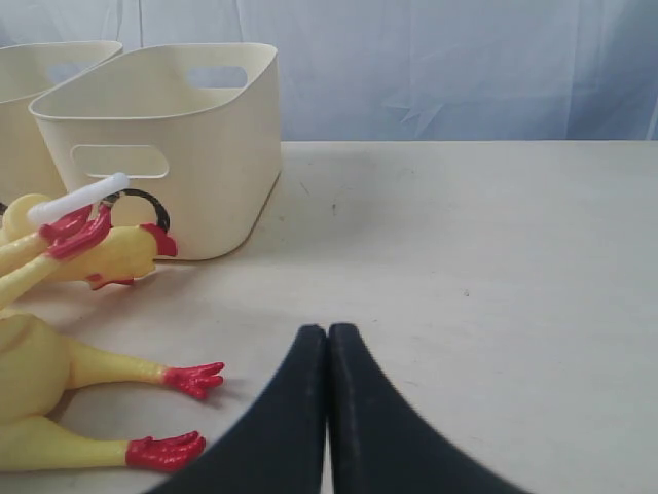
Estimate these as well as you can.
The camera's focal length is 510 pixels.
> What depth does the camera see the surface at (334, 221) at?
about 51.4 cm
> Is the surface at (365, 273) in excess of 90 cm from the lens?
nope
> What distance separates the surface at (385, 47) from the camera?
about 73.9 cm
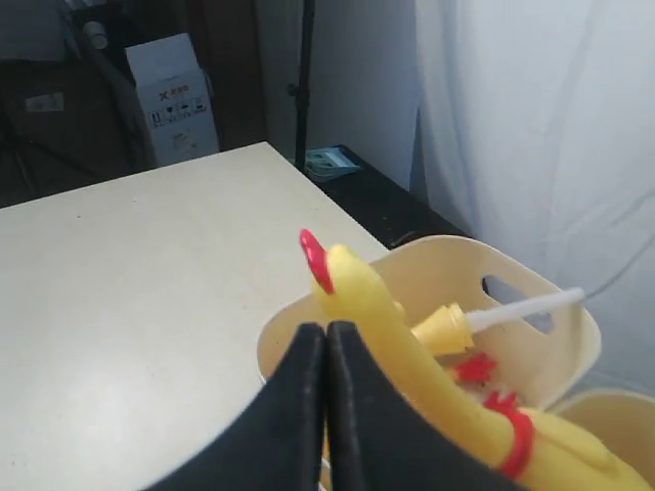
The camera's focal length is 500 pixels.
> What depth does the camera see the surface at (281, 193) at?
about 81.3 cm
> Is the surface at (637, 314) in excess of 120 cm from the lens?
nope
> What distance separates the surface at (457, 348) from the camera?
about 40.9 cm
